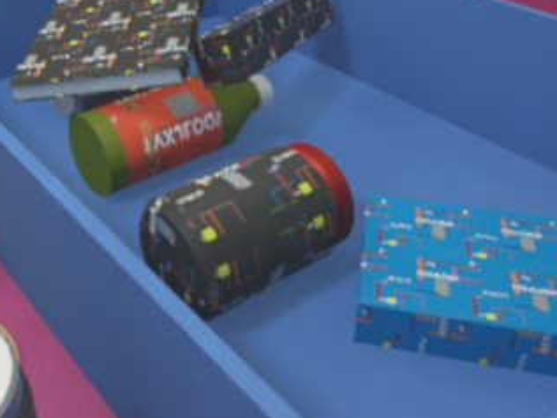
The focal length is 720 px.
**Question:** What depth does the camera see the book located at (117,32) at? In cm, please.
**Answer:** 53 centimetres.

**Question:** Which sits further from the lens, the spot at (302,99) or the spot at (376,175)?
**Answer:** The spot at (302,99).

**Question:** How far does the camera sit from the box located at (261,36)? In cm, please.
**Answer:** 56 centimetres.

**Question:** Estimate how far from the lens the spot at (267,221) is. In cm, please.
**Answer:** 42 centimetres.

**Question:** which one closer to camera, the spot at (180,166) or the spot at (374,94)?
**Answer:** The spot at (180,166).

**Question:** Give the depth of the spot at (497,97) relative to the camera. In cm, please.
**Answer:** 61 centimetres.

